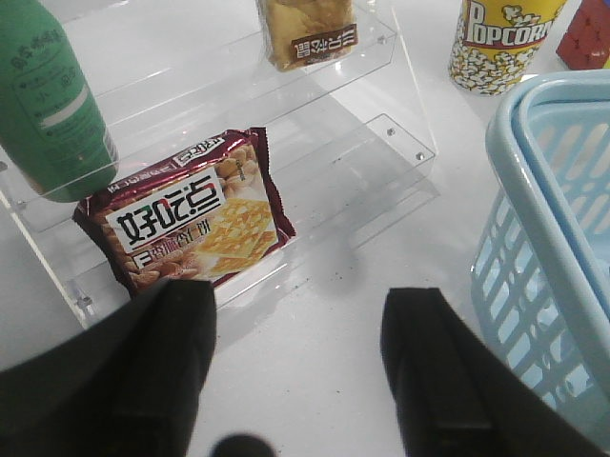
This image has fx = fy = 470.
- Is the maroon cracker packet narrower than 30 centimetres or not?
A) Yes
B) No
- A
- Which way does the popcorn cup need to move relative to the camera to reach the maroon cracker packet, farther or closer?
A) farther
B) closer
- B
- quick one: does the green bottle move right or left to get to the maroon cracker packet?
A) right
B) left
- A
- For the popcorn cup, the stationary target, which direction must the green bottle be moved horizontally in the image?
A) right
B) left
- A
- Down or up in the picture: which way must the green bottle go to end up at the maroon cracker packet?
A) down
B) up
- A
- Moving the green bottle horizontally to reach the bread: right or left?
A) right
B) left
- A
